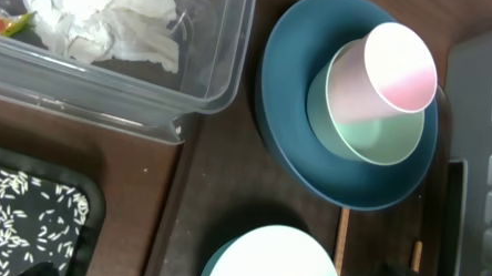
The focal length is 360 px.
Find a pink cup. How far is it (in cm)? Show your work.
Location: (383, 72)
Opposite edges: (331, 79), (433, 62)
Size in the image = √((433 − 331)² + (79 − 62)²) = 103 px
Physical size ≈ 8.7 cm
Depth = focal length × physical size ÷ size in the image = 360 × 8.7 ÷ 103 = 30.4 cm
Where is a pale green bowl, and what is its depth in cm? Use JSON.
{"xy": [379, 141], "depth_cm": 34.4}
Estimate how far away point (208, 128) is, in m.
0.319
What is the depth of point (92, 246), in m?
0.269
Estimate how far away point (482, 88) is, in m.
0.407
